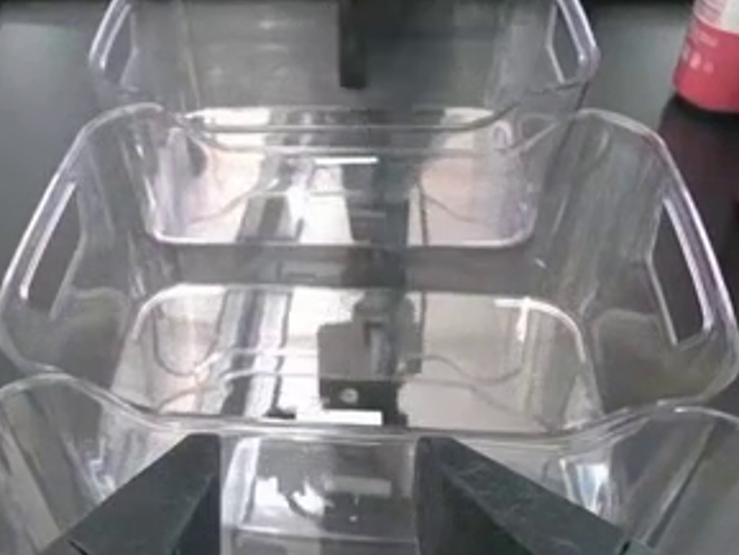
From where this photo was taken, how far away is the point at [658, 198]?
Answer:
35.4 cm from the camera.
Is the gap between the camera and the point at [60, 231] smaller than 62 cm?
Answer:
yes
For this image, determine the depth of the point at [622, 428].
Answer:
It's roughly 26.0 cm from the lens.
The point at [228, 103] and the point at [118, 546]: which is further from the camera?
Answer:
The point at [228, 103] is farther.
What's the distance between the point at [622, 428] and the point at [54, 116]?
Answer:
Around 46.1 cm, point to point.
Could you work out the distance between the point at [60, 231] and the point at [658, 198]?
Answer:
Looks like 24.6 cm.
How far is the point at [54, 116] from me, looking through this camera?
Answer:
About 57.2 cm from the camera.
Estimate depth: the point at [661, 438].
Answer:
Around 26.3 cm.
